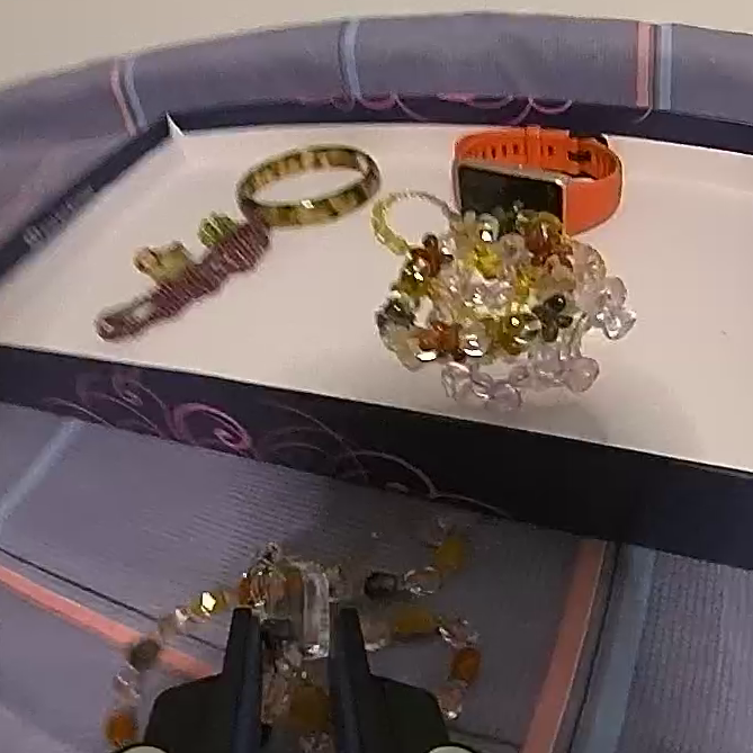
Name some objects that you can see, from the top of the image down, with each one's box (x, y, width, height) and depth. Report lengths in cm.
1. orange smartwatch: [454, 127, 170, 108]; 20.8 cm
2. gold bangle: [236, 145, 144, 82]; 26.5 cm

